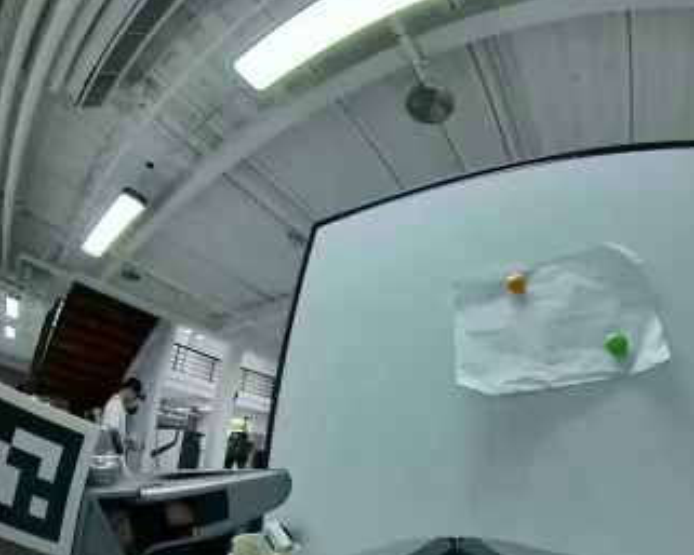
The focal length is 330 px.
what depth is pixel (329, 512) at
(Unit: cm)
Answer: 48.8
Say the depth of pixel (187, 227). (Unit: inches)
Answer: 109.7
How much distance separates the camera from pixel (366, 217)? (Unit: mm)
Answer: 827
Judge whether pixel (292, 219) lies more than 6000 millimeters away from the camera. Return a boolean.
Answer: False
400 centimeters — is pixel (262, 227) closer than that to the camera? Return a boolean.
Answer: True
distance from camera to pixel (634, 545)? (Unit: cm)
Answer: 19.2
